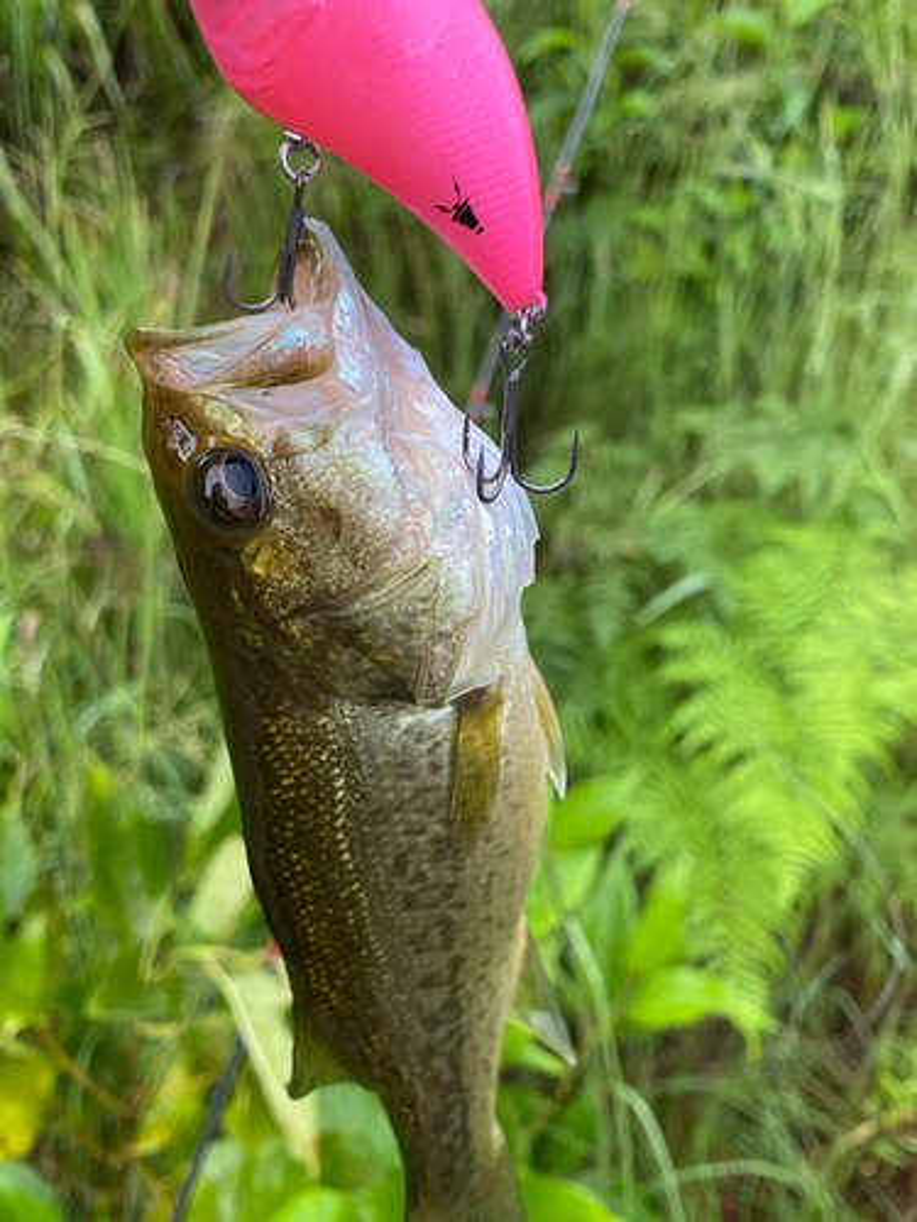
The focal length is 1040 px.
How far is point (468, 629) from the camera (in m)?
0.167
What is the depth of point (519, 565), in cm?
16.8
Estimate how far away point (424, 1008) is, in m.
0.197
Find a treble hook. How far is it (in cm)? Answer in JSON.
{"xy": [289, 230], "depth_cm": 14.5}
